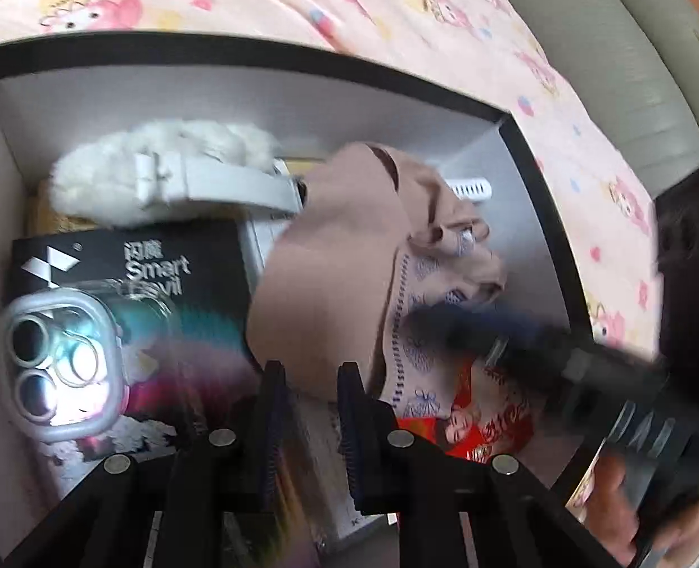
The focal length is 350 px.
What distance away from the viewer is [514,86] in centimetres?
33.7

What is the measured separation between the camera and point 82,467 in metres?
0.078

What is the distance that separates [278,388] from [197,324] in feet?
0.144

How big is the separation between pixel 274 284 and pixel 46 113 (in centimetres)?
12.0

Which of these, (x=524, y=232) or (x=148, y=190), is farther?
(x=524, y=232)

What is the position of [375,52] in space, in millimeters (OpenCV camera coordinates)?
(28, -198, 249)

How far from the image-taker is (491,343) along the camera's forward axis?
0.404 ft

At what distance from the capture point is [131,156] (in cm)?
9.7

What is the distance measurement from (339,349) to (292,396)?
3.1 centimetres

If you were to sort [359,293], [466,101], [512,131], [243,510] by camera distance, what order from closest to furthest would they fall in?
[243,510]
[359,293]
[466,101]
[512,131]

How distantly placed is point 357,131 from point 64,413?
0.192m

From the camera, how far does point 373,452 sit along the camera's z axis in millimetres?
75

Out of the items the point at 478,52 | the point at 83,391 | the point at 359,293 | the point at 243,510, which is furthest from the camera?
the point at 478,52

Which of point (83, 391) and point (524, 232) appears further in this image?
point (524, 232)

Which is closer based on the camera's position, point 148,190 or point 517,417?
point 148,190

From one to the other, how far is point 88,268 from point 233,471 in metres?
0.092

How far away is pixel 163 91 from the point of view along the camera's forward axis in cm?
10.3

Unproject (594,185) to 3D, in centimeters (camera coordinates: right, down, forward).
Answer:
(29.7, -11.5, 32.8)

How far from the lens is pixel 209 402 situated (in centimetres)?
11.6

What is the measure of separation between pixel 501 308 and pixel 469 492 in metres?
0.199

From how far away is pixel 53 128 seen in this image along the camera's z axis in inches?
3.47

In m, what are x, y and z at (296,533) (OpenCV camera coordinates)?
(-0.019, 0.109, 0.121)

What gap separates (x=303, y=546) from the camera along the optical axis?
12.0 centimetres
